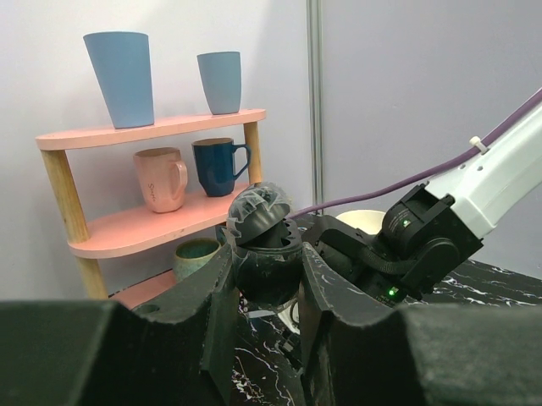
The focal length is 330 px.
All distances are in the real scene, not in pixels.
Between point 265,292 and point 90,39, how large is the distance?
48.7cm

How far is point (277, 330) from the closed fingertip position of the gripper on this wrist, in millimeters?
476

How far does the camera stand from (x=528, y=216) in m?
0.702

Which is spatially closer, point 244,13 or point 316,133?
point 244,13

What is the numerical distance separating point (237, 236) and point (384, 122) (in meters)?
0.863

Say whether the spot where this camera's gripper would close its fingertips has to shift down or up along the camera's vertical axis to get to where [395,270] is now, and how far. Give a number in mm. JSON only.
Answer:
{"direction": "down", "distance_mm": 41}

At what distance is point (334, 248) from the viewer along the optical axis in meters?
0.316

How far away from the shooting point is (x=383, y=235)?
1.136 ft

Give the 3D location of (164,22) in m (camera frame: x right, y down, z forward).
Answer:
(-0.223, -0.382, 0.679)

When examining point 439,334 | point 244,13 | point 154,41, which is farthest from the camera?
point 244,13

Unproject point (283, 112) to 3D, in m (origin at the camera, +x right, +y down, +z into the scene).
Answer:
(0.032, -0.272, 0.962)

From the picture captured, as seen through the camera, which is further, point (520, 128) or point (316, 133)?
point (316, 133)

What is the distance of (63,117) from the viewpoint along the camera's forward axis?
59.5 centimetres

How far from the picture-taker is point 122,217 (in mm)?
615

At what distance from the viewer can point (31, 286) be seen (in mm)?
620

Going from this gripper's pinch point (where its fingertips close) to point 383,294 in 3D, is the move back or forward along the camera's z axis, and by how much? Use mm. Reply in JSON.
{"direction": "forward", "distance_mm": 172}

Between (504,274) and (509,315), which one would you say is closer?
(509,315)

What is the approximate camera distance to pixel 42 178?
1.947ft

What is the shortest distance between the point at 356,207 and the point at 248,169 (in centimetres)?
45.4

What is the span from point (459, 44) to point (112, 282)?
91.7 cm

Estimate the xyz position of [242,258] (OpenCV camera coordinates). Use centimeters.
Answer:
(-1.0, 1.8, 11.2)

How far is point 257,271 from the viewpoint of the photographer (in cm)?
10.9

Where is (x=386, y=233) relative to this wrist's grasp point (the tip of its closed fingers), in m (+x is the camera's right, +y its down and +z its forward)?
(0.119, 0.008, 0.187)

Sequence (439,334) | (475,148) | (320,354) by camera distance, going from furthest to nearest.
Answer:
(475,148) → (320,354) → (439,334)

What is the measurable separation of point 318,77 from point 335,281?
989 mm

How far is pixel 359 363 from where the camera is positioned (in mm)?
51

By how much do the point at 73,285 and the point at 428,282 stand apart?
671 millimetres
